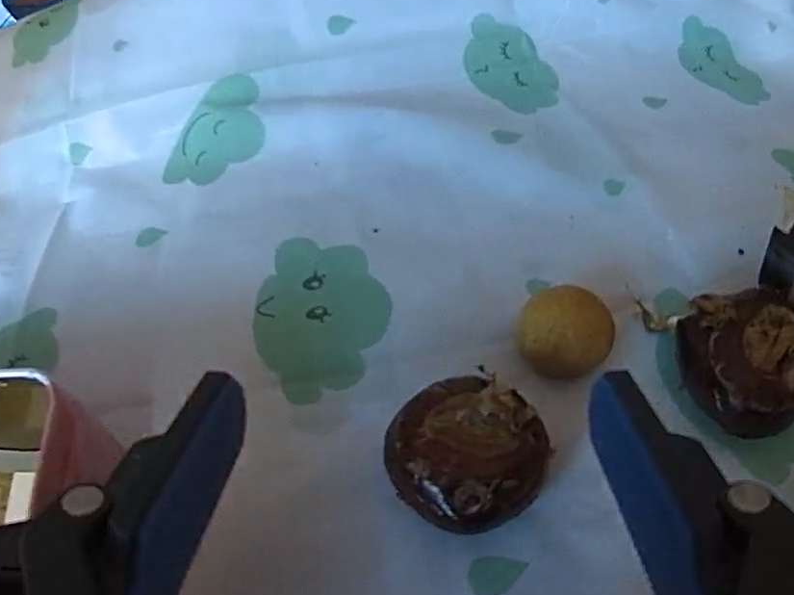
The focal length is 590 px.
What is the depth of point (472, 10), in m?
0.291
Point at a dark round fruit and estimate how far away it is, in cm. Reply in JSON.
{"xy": [470, 464], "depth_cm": 12.2}
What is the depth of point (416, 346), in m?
0.171
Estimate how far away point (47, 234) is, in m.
0.223
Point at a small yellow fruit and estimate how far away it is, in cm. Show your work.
Pixel: (565, 331)
Endpoints: (565, 285), (565, 380)
Size in the image = 380 - 285 = 95 px
True size: about 2.6 cm
Depth = focal length * true size / size in the image = 590 * 2.6 / 95 = 16.1 cm
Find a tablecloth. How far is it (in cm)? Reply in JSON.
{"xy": [394, 110], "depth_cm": 25.6}
